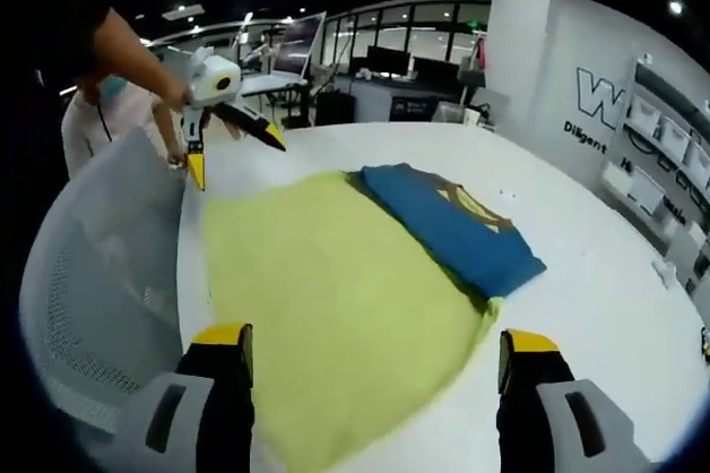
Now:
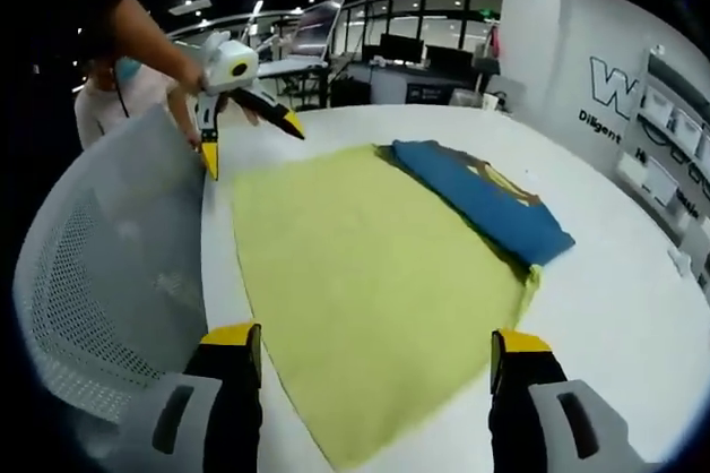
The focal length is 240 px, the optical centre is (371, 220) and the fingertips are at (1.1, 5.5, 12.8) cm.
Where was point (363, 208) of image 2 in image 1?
[326, 239]
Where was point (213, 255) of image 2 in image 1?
[188, 278]
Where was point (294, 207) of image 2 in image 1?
[262, 236]
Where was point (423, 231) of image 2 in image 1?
[382, 262]
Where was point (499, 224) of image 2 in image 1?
[461, 253]
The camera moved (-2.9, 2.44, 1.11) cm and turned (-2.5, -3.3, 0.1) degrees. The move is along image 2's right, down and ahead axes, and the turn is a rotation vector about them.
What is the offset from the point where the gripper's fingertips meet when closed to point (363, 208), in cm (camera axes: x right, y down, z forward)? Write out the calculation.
In image 1: (326, 239)
Lens distortion: small
Without the rotation = (326, 239) rotated by (2.5, 3.3, -0.1) degrees = (340, 228)
Shift in x = 340 - 363 = -23 px
Pixels from centre = 340 - 371 = -31 px
Depth = (focal length * move right - pixels from centre * move ahead) / shift = (240 * (-2.9) - (-31) * 1.11) / (-23) = (-696 - (-34.41)) / (-23) = -661.59 / (-23) = 28.8 cm
Right of the camera = (x - centre x) * depth / focal length = (363 - 371) * 28.8 / 240 = -1.0 cm
Down from the camera = (y - centre y) * depth / focal length = (208 - 220) * 28.8 / 240 = -1.4 cm
From the fingertips = (right, down, depth) - fingertips = (-1.0, -1.4, 28.8) - (1.1, 5.5, 12.8) = (-2.1, -6.9, 16.0) cm
Between the fingers? no
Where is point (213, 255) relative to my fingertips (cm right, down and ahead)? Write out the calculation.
In image 1: (188, 278)
Lens distortion: too large to triangulate
Depth by eye ≈ 20.9 cm
Right of the camera ≈ -16.6 cm
Down from the camera ≈ 3.6 cm
From the fingertips = (right, down, depth) - fingertips = (-16.6, 3.6, 20.9) - (1.1, 5.5, 12.8) = (-17.7, -1.9, 8.1) cm
Between the fingers? no
